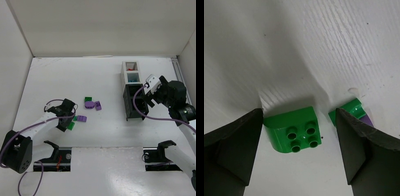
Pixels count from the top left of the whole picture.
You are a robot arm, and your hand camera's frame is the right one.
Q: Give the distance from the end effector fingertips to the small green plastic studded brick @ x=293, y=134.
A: My estimate: 0.8 inches.
